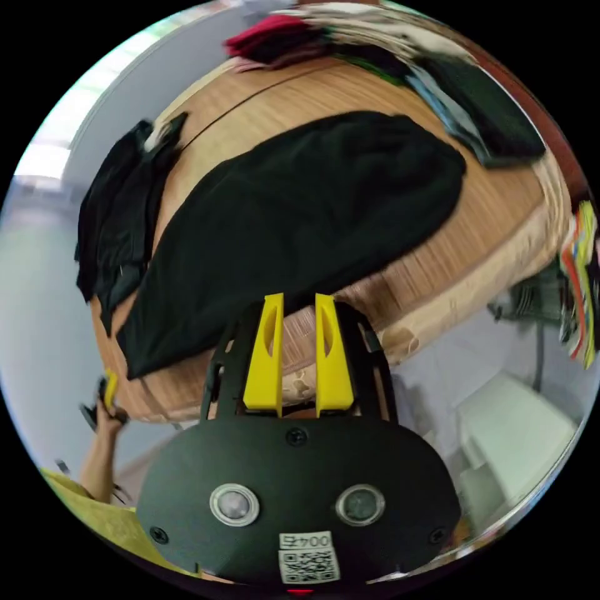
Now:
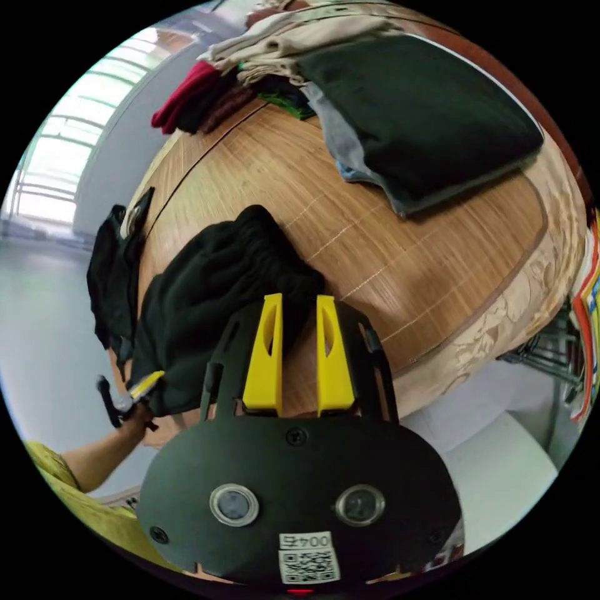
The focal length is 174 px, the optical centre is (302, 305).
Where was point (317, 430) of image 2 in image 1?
on the gripper
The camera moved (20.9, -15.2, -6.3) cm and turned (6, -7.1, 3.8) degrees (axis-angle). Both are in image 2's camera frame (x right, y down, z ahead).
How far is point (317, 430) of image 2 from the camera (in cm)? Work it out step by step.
Match in image 1: it moves with the camera, so can't triangulate
Depth by eye ≈ 4.6 cm
